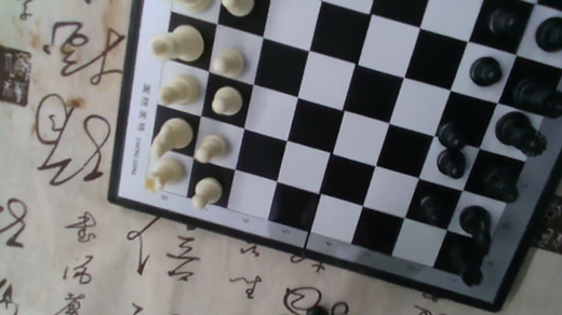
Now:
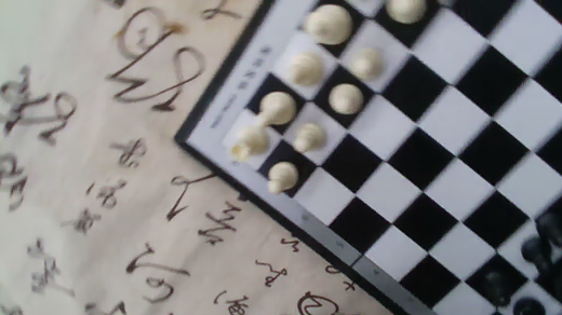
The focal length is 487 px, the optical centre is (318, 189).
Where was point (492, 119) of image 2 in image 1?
[358, 65]
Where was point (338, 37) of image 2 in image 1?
[198, 50]
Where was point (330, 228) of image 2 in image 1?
[270, 220]
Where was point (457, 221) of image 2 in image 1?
[374, 167]
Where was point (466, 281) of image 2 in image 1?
[407, 216]
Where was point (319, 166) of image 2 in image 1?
[235, 170]
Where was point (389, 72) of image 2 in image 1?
[256, 63]
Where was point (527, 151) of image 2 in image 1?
[402, 79]
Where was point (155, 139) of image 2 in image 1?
[97, 206]
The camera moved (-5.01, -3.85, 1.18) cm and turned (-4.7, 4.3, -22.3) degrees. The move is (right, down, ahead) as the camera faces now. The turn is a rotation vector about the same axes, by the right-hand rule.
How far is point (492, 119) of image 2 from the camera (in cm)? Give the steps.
In image 1: (358, 65)
Lens distortion: small
Without the rotation = (358, 65) rotated by (4.7, -4.3, 22.3) degrees = (375, 42)
Shift in x = 375 - 492 = -117 px
Pixels from centre = 375 - 318 = 57 px
Depth = (focal length * move right - pixels from centre * move ahead) / shift = (487 * (-5.01) - 57 * 1.18) / (-117) = (-2439.87 - 67.26) / (-117) = -2507.13 / (-117) = 21.4 cm
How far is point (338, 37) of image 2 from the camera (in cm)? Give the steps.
In image 1: (198, 50)
Lens distortion: small
Without the rotation = (198, 50) rotated by (4.7, -4.3, 22.3) degrees = (228, -41)
Shift in x = 228 - 338 = -110 px
Pixels from centre = 228 - 318 = -90 px
Depth = (focal length * move right - pixels from centre * move ahead) / shift = (487 * (-5.01) - (-90) * 1.18) / (-110) = (-2439.87 - (-106.2)) / (-110) = -2333.67 / (-110) = 21.2 cm
